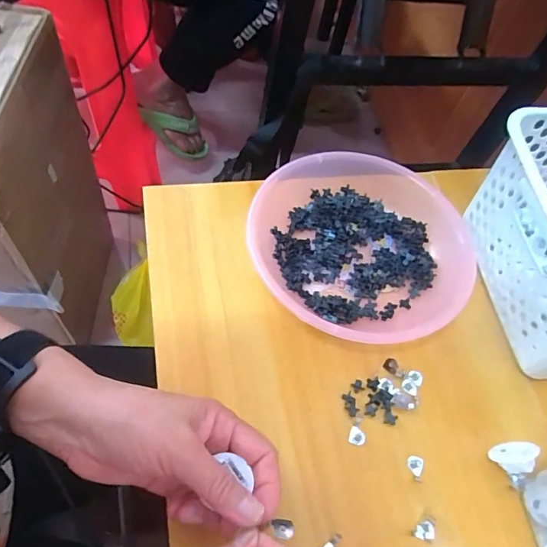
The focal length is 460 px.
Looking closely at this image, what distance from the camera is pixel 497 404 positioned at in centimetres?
37.1

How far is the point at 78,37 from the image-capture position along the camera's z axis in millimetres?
710

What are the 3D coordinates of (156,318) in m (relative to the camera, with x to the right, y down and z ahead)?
(-0.095, 0.037, 0.364)

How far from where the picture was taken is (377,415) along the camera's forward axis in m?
0.348

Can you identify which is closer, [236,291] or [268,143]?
[236,291]

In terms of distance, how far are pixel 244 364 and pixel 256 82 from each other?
3.590ft

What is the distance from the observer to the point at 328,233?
42.6 centimetres

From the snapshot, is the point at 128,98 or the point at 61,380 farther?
the point at 128,98

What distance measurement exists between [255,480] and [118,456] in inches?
3.21

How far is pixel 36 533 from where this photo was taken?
0.409 m

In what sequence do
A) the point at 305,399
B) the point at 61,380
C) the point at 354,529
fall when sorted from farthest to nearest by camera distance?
1. the point at 305,399
2. the point at 354,529
3. the point at 61,380

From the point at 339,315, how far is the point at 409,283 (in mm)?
80

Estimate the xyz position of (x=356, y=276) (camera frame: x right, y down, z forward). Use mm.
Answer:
(72, 4, 407)

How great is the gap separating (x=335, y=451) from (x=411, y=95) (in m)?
1.134

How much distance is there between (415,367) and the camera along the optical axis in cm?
37.5

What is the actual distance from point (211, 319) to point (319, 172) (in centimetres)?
18.2

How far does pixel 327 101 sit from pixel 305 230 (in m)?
0.845

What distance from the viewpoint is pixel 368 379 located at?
0.361 meters

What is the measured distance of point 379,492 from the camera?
32.0 cm

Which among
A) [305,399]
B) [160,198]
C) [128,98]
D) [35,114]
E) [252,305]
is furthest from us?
[128,98]

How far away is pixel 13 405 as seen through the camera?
24.9cm

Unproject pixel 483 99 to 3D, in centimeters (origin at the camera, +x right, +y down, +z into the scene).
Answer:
(49.9, -41.2, 114.3)

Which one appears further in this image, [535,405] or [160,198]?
[160,198]
